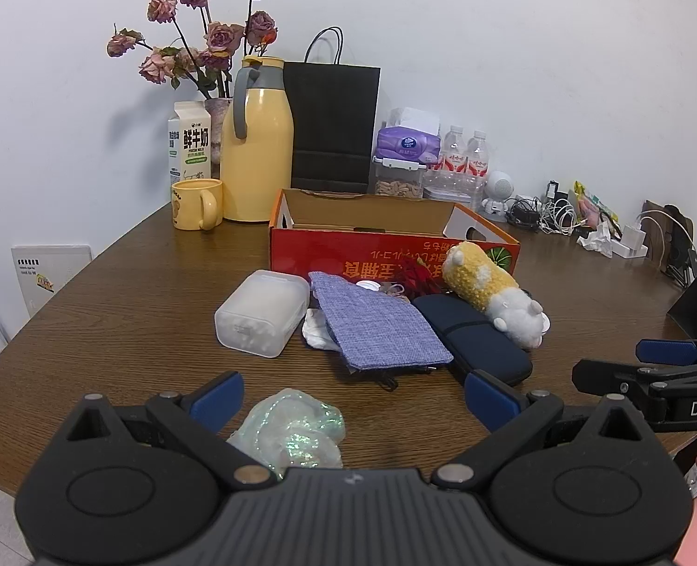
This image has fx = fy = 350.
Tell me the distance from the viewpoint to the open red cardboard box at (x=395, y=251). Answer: Approximately 41.0cm
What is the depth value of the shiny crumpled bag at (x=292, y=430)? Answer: Approximately 16.6cm
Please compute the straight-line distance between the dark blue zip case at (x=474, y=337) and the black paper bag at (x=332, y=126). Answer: Approximately 57.2cm
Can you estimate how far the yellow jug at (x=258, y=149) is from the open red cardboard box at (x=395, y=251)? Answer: Approximately 33.2cm
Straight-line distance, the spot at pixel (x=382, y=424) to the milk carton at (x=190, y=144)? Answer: Approximately 63.9cm
